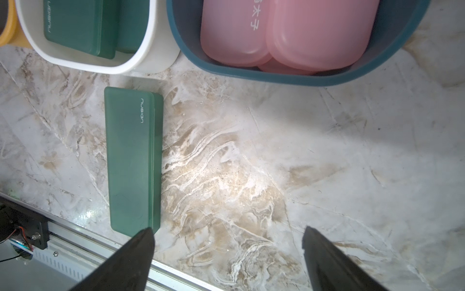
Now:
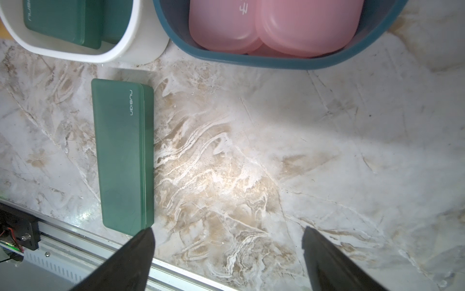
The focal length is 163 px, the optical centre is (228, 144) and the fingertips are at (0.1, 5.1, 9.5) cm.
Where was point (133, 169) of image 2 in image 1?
[142, 175]
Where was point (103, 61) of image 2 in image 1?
[118, 73]
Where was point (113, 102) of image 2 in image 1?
[124, 109]
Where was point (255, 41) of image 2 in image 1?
[265, 56]
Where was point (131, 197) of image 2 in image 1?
[139, 201]
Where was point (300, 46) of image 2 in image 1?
[309, 62]
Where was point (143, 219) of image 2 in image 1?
[150, 223]
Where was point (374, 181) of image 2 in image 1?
[382, 195]
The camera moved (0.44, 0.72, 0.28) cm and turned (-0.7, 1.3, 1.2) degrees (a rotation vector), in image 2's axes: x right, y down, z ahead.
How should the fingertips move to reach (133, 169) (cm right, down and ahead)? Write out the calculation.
Match in image 1: (142, 175)
Lens distortion: small
With the camera's turn undone = (142, 175) rotated by (0.7, -1.3, -1.2) degrees = (138, 175)
Parallax in y = 175 - 169 = 6 px, too small to triangulate
Estimated depth: about 20.9 cm
Right of the camera: about -12.2 cm
Down from the camera: about 3.0 cm
From the fingertips = (right, down, depth) - fingertips = (-12.2, 3.0, 20.9) - (0.1, 5.1, 9.5) = (-12.3, -2.1, 11.4) cm
Between the fingers? no
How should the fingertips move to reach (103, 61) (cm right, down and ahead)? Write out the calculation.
Match in image 1: (118, 73)
Lens distortion: small, but non-square pixels can throw off triangulation
Estimated depth: about 14.3 cm
Right of the camera: about -11.0 cm
Down from the camera: about -6.8 cm
From the fingertips = (right, down, depth) - fingertips = (-11.0, -6.8, 14.3) - (0.1, 5.1, 9.5) = (-11.1, -11.9, 4.8) cm
Between the fingers? no
